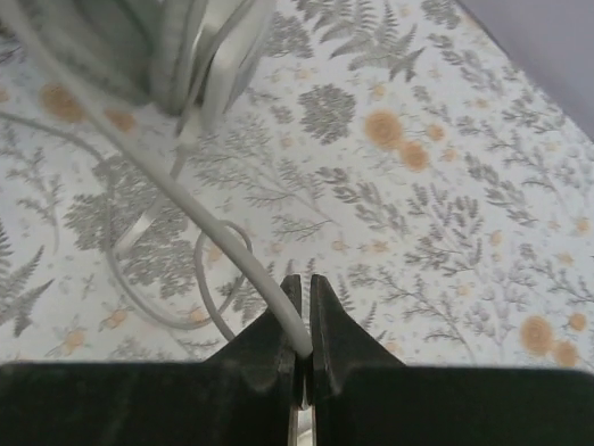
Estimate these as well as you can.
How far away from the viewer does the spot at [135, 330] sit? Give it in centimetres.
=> About 36.6 cm
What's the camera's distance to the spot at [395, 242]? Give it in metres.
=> About 0.430 m
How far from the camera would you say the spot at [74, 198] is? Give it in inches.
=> About 14.7 in
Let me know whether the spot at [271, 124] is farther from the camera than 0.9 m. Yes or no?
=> No
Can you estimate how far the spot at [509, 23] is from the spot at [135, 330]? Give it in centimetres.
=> About 50.0 cm
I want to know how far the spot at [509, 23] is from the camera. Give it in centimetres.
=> About 49.3 cm
